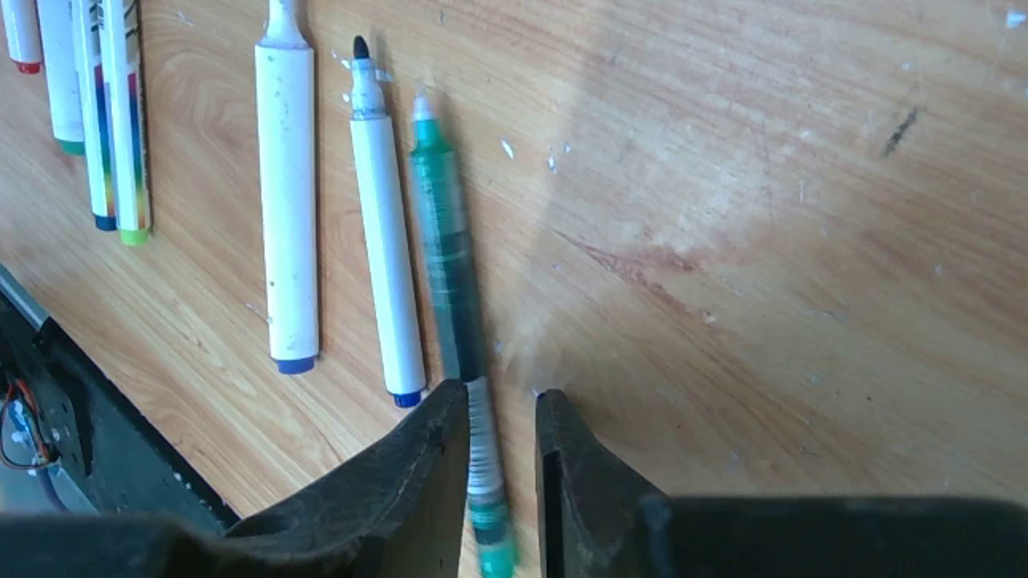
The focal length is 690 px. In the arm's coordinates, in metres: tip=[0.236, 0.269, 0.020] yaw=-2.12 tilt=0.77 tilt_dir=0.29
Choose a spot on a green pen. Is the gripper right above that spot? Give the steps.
Green pen: at (453, 284)
Going straight down, the gripper lands at: (523, 381)
Offset right in the image ≈ -0.015 m
Offset up in the image ≈ 0.021 m
Image right, in the arm's axes = (cos(yaw), sin(yaw)) = (cos(-2.12), sin(-2.12)) = (-0.522, -0.853)
Image up, in the arm's axes = (-sin(yaw), cos(yaw)) = (0.853, -0.522)
Move = offset right × image right + offset up × image up = -0.015 × (-0.522, -0.853) + 0.021 × (0.853, -0.522) = (0.026, 0.002) m
Target = tip + move = (0.236, 0.269) + (0.026, 0.002) = (0.262, 0.271) m
Distance to move = √(0.026² + 0.002²) = 0.026 m
Lined up (within 0.02 m)? 0.026 ≥ 0.02, so no
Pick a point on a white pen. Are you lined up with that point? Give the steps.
White pen: at (284, 58)
Going straight down, the gripper lands at: (523, 381)
Offset right in the image ≈ -0.058 m
Offset up in the image ≈ 0.069 m
Image right, in the arm's axes = (cos(yaw), sin(yaw)) = (cos(-2.12), sin(-2.12)) = (-0.522, -0.853)
Image up, in the arm's axes = (-sin(yaw), cos(yaw)) = (0.853, -0.522)
Move = offset right × image right + offset up × image up = -0.058 × (-0.522, -0.853) + 0.069 × (0.853, -0.522) = (0.089, 0.013) m
Target = tip + move = (0.236, 0.269) + (0.089, 0.013) = (0.325, 0.282) m
Distance to move = √(0.089² + 0.013²) = 0.090 m
Lined up (within 0.02 m)? 0.090 ≥ 0.02, so no
